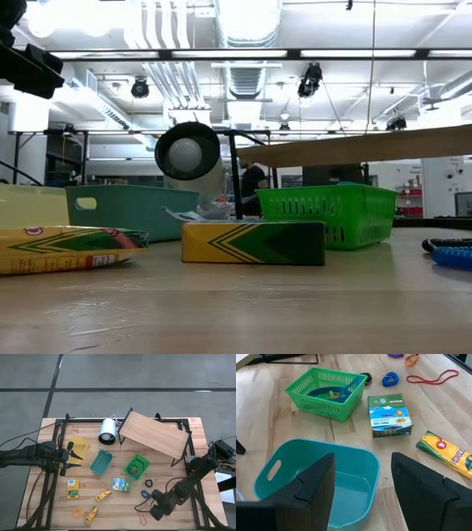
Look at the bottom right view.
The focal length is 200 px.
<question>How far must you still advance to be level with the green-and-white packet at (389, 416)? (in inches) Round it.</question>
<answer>10 in</answer>
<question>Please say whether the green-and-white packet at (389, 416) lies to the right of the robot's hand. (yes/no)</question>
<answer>Yes</answer>
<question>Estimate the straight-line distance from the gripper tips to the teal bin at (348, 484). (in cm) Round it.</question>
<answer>20 cm</answer>
